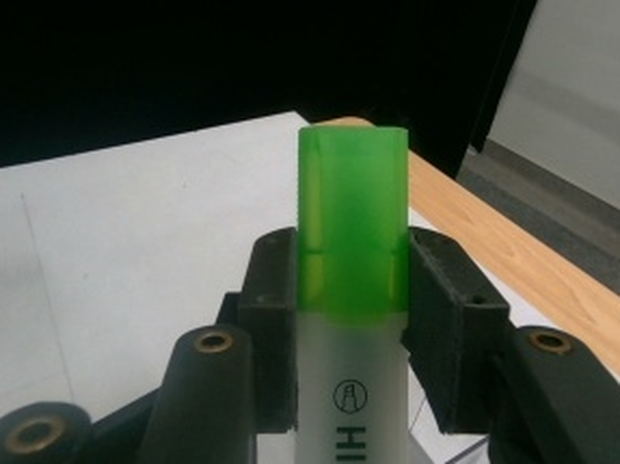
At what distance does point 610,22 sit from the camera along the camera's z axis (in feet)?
4.29

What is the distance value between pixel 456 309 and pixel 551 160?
5.664 feet

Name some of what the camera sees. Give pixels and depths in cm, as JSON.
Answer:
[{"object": "highlighter", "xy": [351, 264], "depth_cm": 9.1}]

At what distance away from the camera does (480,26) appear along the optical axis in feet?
3.68

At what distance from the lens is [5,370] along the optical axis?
26.6 cm

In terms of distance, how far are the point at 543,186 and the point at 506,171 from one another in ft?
0.47

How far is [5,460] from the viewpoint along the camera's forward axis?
0.05 meters

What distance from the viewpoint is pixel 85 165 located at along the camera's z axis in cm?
43.0

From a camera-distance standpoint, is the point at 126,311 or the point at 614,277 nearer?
the point at 126,311

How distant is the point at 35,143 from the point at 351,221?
0.80 m

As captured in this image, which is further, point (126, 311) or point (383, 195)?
point (126, 311)

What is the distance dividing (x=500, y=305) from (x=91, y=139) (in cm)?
84.3

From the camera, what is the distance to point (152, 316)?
0.30 metres

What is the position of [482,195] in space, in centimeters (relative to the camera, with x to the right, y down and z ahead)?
(60.8, -12.9, 165.3)

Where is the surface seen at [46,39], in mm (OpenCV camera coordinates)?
(-379, -277, 677)

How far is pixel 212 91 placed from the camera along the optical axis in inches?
35.69

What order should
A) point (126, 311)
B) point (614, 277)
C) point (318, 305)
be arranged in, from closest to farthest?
point (318, 305) < point (126, 311) < point (614, 277)

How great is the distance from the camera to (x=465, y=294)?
74 millimetres
